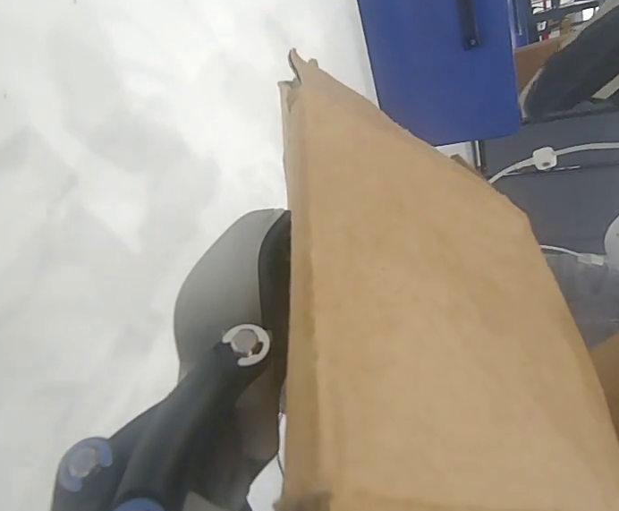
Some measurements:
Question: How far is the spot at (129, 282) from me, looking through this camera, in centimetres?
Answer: About 25.3 centimetres.

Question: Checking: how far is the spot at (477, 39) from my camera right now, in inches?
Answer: About 23.4 inches.

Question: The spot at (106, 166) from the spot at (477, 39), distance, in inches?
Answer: About 22.0 inches.

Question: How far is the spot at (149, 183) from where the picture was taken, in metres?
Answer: About 0.269 metres.

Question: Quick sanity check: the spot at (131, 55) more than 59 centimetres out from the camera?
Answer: No.

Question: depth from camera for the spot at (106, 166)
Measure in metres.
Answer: About 0.242 metres.

